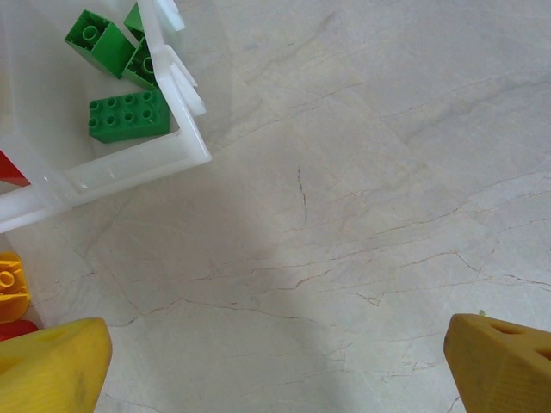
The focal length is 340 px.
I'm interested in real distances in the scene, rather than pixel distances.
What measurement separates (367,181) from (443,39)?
5.09 inches

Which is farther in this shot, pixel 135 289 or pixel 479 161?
pixel 135 289

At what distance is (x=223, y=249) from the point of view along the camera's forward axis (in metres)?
0.26

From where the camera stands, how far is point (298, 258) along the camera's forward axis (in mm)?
251

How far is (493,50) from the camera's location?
0.25 metres

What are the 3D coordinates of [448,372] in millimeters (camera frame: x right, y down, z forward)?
(116, 107, 218)

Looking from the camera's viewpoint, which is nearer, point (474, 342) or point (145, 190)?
point (474, 342)

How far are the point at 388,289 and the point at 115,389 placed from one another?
8.64 inches

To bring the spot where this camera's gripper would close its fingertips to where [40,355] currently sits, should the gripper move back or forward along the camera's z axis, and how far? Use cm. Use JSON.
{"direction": "back", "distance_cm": 2.4}

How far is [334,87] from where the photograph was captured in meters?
0.27

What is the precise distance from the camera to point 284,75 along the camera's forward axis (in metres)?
0.28

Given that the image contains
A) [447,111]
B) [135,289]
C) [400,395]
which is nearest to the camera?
[400,395]

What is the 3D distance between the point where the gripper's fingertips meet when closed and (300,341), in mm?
159

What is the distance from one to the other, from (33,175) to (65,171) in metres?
0.02

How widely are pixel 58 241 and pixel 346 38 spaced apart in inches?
11.84

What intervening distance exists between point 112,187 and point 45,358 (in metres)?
0.20

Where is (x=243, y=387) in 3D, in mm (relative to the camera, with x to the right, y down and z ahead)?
(-20, 129, 241)

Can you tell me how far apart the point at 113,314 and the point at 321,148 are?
0.21 m

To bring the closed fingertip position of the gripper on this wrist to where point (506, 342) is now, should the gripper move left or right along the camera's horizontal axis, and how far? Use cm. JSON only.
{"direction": "right", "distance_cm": 4.9}

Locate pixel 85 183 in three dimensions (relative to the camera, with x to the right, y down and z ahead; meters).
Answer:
(-0.137, -0.018, 0.249)

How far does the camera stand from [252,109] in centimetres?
28.1

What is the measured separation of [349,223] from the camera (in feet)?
0.81

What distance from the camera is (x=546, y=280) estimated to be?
217 mm

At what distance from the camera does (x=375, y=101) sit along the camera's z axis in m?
0.26

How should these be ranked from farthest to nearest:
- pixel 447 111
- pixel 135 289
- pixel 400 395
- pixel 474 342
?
pixel 135 289, pixel 447 111, pixel 400 395, pixel 474 342

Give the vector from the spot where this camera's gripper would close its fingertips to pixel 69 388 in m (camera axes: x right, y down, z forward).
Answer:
(-0.047, 0.006, -0.017)

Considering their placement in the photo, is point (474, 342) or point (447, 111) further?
point (447, 111)
